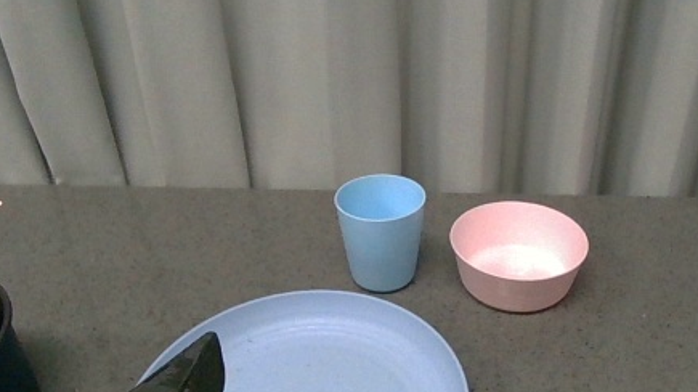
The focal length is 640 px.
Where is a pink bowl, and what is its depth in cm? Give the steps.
Position in the image: (522, 253)
Opposite edges: (456, 256), (586, 256)
Span in the image = 586 - 456 = 130 px
Real span: about 11.4 cm
Depth = focal length * real span / span in the image = 640 * 11.4 / 130 = 56.1 cm
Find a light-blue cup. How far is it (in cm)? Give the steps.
Position in the image: (379, 206)
Opposite edges: (342, 232), (421, 232)
Span in the image = 421 - 342 = 79 px
Real span: about 6.5 cm
Depth = focal length * real span / span in the image = 640 * 6.5 / 79 = 52.7 cm
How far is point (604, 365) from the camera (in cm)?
48.4
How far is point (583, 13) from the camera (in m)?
0.631
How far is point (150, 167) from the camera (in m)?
0.722
